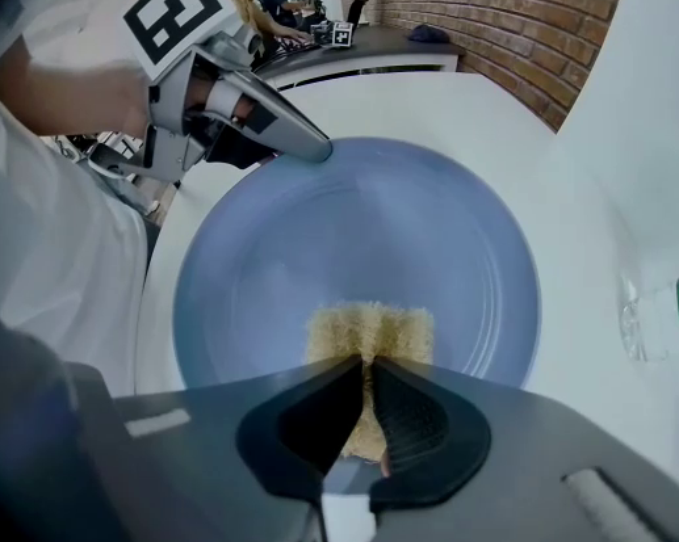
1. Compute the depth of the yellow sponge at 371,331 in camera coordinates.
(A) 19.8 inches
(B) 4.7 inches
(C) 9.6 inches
(B)
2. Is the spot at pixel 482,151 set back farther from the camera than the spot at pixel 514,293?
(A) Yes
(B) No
(A)
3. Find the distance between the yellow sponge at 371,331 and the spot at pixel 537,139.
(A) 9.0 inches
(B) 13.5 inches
(B)
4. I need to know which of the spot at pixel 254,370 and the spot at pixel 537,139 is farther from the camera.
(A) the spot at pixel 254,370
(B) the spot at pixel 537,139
(B)
